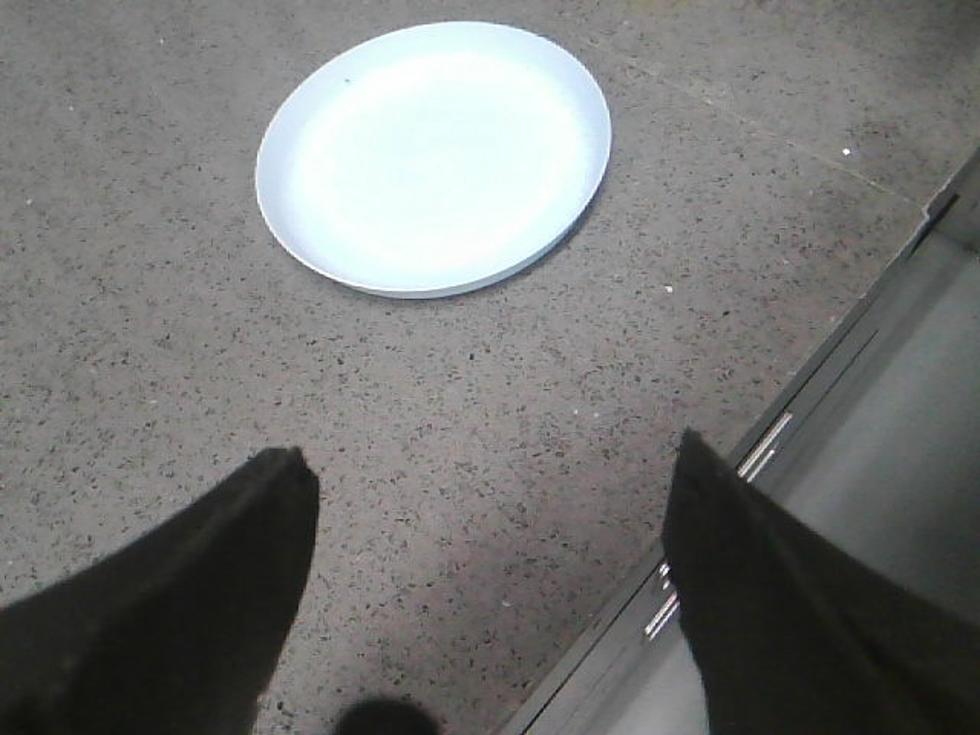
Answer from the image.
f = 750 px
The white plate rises 0.02 metres from the work surface.
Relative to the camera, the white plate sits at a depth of 0.40 metres.
